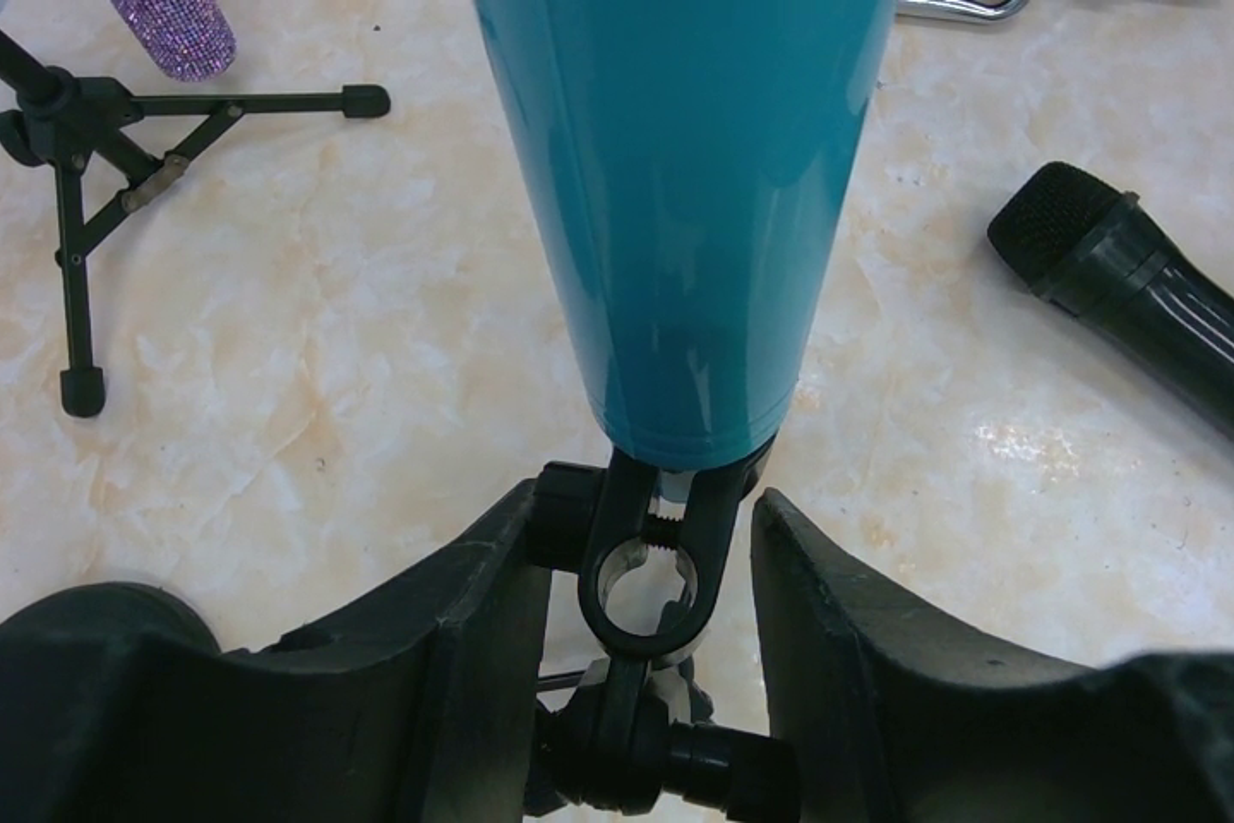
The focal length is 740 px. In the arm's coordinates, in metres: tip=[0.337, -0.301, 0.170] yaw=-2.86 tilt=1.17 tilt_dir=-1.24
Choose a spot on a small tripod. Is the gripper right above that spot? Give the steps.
Small tripod: pixel (64, 124)
Where the gripper would land: (649, 507)
Error right in the image ≈ -0.241 m
Error up in the image ≈ 0.168 m
Image right, in the arm's axes = (cos(yaw), sin(yaw)) = (cos(-2.86), sin(-2.86)) = (-0.961, -0.278)
Image up, in the arm's axes = (-sin(yaw), cos(yaw)) = (0.278, -0.961)
Move = error right × image right + error up × image up = -0.241 × (-0.961, -0.278) + 0.168 × (0.278, -0.961) = (0.278, -0.094) m
Goal = tip + move = (0.337, -0.301) + (0.278, -0.094) = (0.615, -0.395) m
Length of the move = √(0.278² + (-0.094)²) = 0.293 m
Lined up (within 0.02 m)? 0.293 ≥ 0.02, so no
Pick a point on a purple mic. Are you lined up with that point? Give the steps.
Purple mic: pixel (185, 60)
Where the gripper would land: (649, 507)
Error right in the image ≈ -0.217 m
Error up in the image ≈ 0.218 m
Image right, in the arm's axes = (cos(yaw), sin(yaw)) = (cos(-2.86), sin(-2.86)) = (-0.961, -0.278)
Image up, in the arm's axes = (-sin(yaw), cos(yaw)) = (0.278, -0.961)
Move = error right × image right + error up × image up = -0.217 × (-0.961, -0.278) + 0.218 × (0.278, -0.961) = (0.269, -0.149) m
Goal = tip + move = (0.337, -0.301) + (0.269, -0.149) = (0.606, -0.450) m
Length of the move = √(0.269² + (-0.149)²) = 0.308 m
Lined up (within 0.02 m)? 0.308 ≥ 0.02, so no
